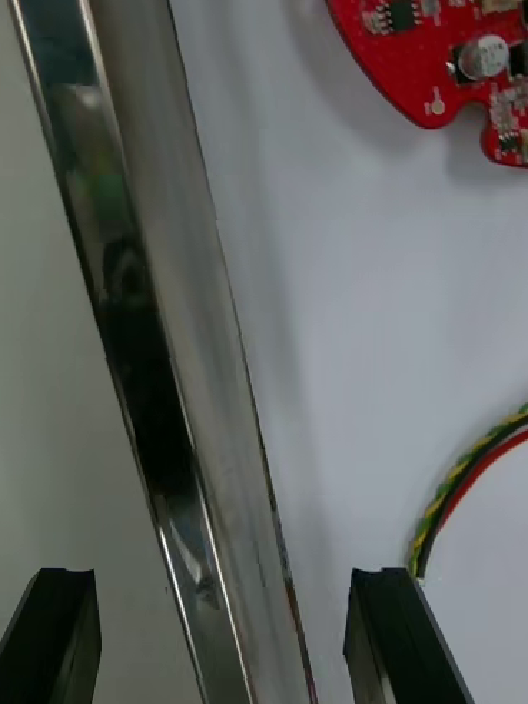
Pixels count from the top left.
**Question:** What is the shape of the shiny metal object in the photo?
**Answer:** It is a long, straight bar or strip.

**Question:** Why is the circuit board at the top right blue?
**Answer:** The circuit board at the top right is actually red, not blue.

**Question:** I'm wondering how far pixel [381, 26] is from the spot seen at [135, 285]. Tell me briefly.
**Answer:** Somewhere around 0.059 m.

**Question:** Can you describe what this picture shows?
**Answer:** A gripper's two dark fingers are above a pale surface with a long shiny metal piece, part of a red circuit board and some curved colored wires.

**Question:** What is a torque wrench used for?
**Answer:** It is used to tighten bolts or nuts to a specific torque.

